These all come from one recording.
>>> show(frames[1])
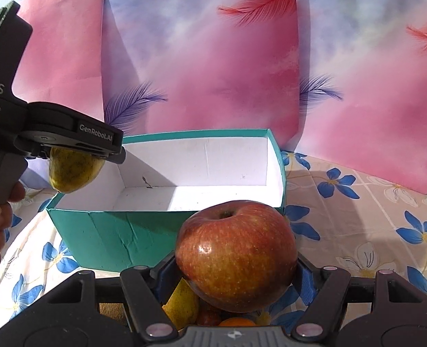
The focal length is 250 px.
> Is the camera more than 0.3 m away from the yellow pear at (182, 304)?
nope
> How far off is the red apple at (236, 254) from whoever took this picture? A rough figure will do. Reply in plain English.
Maybe 0.10 m.
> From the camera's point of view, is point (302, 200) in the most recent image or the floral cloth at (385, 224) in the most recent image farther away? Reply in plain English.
Point (302, 200) in the most recent image, I'd say.
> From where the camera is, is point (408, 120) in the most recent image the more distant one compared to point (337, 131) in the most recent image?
nope
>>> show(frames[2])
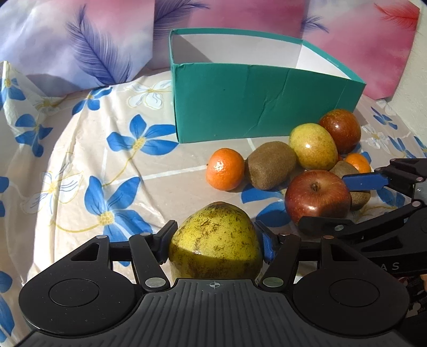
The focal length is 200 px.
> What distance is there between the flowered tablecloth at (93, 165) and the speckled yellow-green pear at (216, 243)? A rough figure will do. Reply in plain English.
The distance is about 0.21 m.
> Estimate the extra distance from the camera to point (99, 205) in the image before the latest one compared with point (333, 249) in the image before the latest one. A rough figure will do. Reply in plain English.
0.09 m more distance.
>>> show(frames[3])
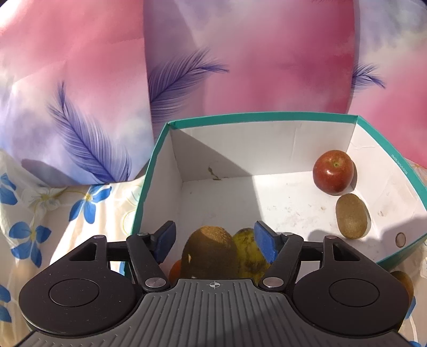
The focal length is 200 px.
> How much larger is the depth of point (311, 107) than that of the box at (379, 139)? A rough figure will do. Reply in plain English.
That's about 0.15 m.
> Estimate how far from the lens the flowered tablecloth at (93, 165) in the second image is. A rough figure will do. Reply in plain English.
About 0.23 m from the camera.
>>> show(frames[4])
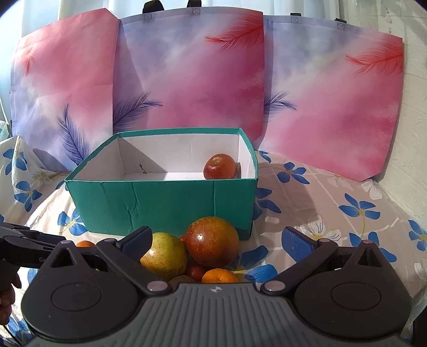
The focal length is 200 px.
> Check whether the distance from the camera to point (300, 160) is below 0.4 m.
nope
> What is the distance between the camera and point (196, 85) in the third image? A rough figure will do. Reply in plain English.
I'd estimate 0.30 m.
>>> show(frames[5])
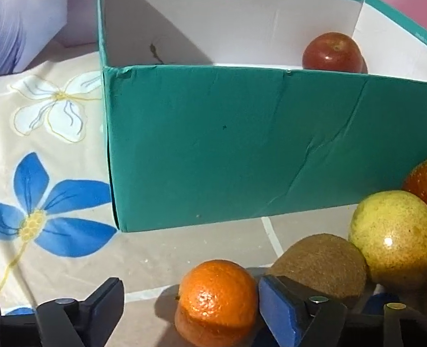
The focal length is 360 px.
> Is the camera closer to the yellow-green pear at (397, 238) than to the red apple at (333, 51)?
yep
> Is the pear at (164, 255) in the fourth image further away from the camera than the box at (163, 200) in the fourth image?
nope
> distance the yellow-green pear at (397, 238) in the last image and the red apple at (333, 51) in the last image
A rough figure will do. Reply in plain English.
Best guess: 0.23 m.
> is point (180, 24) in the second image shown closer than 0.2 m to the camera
nope
